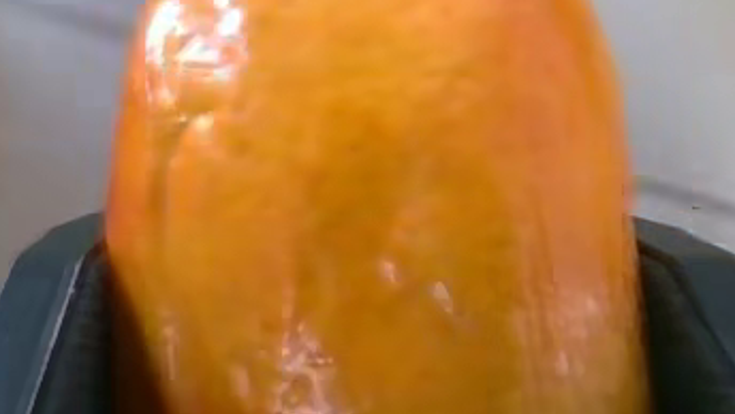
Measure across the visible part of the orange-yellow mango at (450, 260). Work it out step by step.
Real size ~ 4.4 cm
Edge pixels: (115, 289), (635, 245)
Size in the image = sqrt((635 - 115)**2 + (289 - 245)**2) = 522 px
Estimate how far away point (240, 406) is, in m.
0.064
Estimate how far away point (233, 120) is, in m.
0.068
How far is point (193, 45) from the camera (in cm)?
7.3
